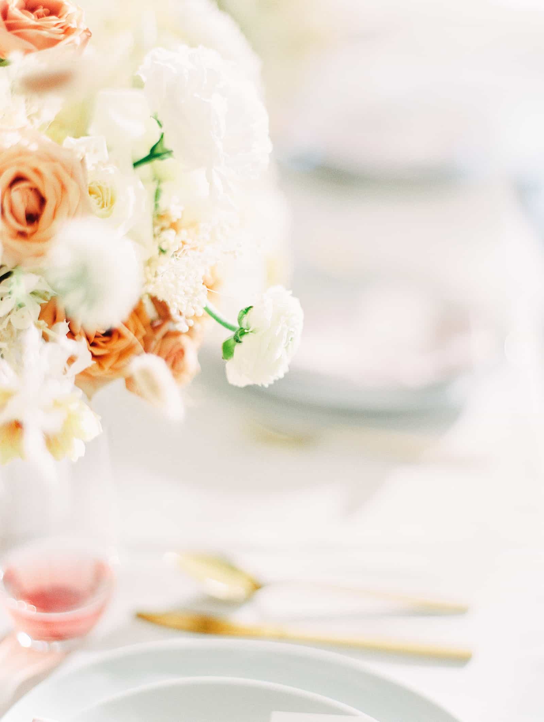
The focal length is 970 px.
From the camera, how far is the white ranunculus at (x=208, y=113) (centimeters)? 50
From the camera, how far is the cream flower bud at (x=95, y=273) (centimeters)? 53
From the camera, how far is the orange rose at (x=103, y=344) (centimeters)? 55
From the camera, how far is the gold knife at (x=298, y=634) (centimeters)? 63
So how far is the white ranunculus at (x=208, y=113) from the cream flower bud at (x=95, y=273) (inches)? 4
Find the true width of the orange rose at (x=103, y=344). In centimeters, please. 6
